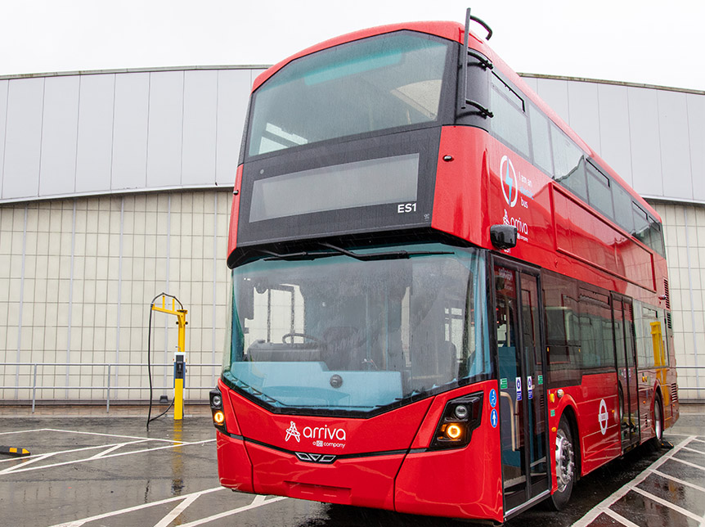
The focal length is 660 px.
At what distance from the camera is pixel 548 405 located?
6047 mm

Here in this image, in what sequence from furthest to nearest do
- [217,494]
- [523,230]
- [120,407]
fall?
[120,407] > [217,494] > [523,230]

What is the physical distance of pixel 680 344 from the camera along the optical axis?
797 inches

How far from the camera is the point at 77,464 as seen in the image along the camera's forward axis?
8812 millimetres

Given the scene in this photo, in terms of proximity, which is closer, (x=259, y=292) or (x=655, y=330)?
(x=259, y=292)

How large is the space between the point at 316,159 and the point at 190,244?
567 inches

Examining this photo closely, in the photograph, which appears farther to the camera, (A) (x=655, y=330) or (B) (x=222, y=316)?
(B) (x=222, y=316)

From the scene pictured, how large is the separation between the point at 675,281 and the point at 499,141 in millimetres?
17480

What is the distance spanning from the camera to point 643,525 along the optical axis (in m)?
5.90

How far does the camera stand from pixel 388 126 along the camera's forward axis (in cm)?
527

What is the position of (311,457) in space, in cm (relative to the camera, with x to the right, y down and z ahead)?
(-31, 145, 491)

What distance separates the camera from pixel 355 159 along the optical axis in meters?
5.29

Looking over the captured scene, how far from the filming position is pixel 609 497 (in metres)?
7.15

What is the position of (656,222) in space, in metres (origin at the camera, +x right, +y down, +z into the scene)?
(5.53, -0.75, 12.01)

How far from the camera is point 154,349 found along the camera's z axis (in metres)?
18.8

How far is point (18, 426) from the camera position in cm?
1298

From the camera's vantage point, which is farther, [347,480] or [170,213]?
[170,213]

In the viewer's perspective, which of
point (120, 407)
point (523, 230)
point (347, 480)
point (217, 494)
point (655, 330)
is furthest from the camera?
point (120, 407)

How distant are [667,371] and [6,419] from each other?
1338cm

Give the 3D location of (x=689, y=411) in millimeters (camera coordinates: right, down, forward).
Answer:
(9024, 3949, 17641)

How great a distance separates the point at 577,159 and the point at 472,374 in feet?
13.8

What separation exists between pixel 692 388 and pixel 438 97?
18.3 m

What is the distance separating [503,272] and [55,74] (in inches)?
702
